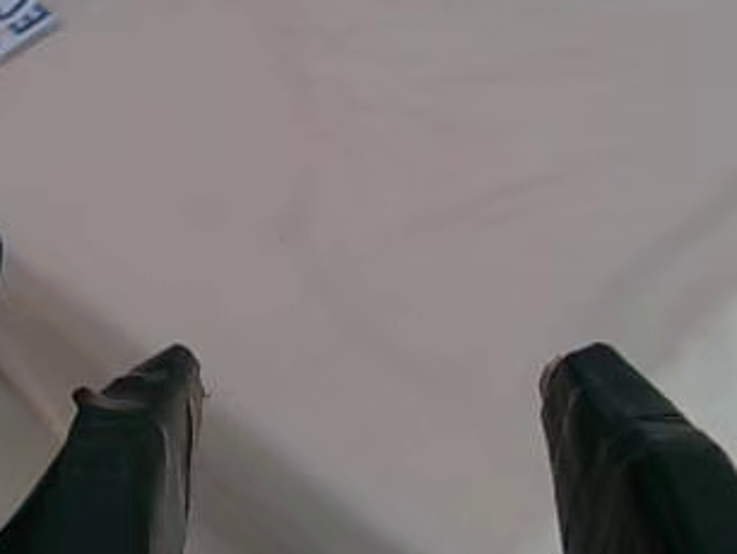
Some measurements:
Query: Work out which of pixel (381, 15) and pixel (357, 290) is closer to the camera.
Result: Pixel (357, 290)
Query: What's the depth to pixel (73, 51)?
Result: 86.6 cm
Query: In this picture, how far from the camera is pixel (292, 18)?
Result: 83.0 cm
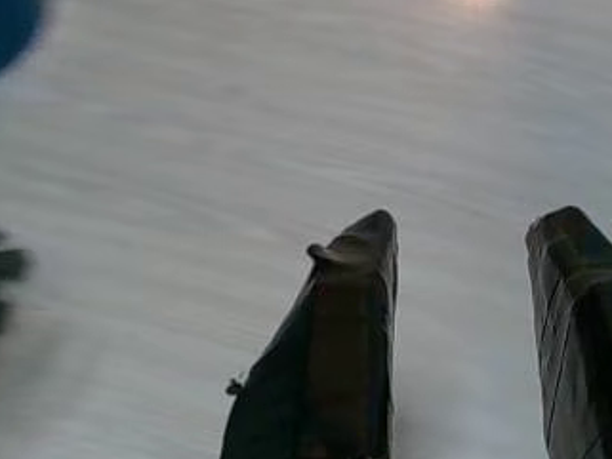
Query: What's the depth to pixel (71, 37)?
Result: 92.2 cm
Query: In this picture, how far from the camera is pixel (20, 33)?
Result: 89.6 cm
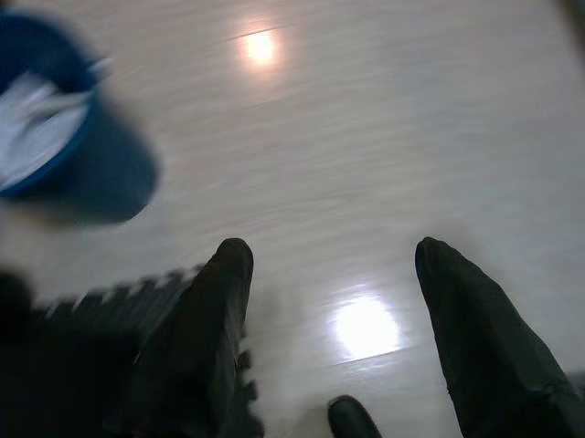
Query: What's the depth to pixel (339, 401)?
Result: 58.5 cm
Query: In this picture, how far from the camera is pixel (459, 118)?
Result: 78.7 cm
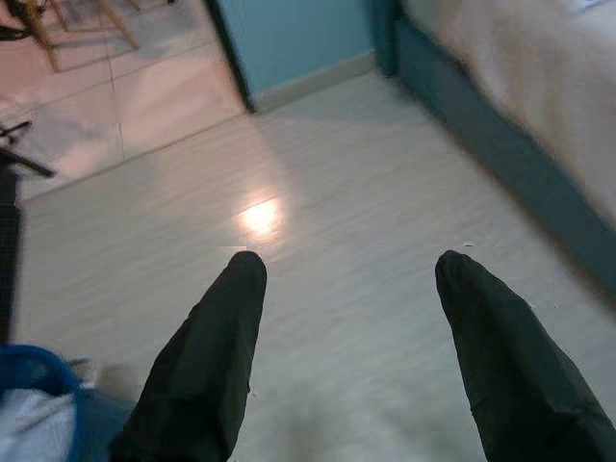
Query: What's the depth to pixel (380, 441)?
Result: 74.5 cm
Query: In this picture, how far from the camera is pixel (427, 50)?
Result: 95.4 cm
